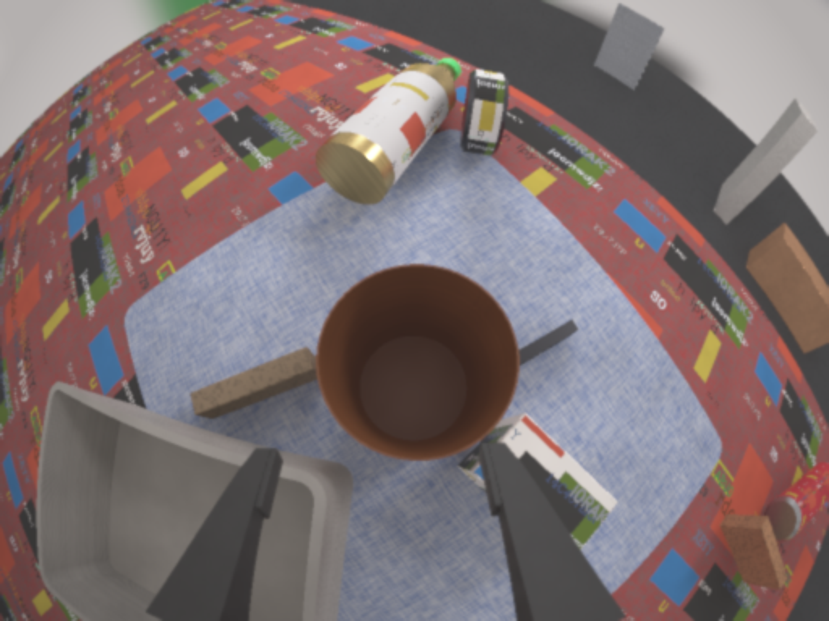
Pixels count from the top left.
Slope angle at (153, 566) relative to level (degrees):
0
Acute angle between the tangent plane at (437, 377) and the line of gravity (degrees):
90
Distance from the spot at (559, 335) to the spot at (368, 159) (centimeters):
19
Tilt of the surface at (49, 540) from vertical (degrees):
2
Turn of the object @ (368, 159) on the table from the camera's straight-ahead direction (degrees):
22
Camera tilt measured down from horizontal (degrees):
68
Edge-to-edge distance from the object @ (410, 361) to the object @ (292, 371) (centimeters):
2
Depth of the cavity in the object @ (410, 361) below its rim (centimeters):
9
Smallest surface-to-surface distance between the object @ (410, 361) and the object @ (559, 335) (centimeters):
2
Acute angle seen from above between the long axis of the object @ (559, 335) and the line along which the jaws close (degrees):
24
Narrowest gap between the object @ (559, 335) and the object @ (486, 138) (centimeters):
17
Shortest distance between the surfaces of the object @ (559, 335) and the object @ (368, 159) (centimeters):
16
